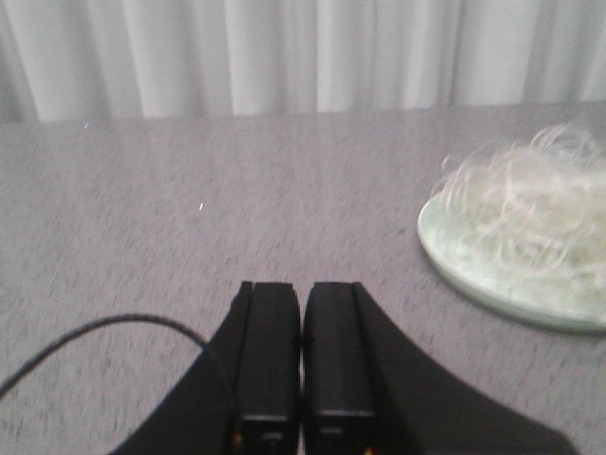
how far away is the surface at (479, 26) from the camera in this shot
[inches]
I'd say 26.3 inches.
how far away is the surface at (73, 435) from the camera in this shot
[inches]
I'd say 9.4 inches.
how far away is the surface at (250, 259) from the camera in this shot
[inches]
I'd say 14.5 inches.
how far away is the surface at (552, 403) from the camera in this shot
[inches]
I'd say 9.8 inches.
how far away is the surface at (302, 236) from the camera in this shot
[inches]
I'd say 15.7 inches.
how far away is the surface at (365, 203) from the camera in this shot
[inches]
I'd say 17.5 inches.
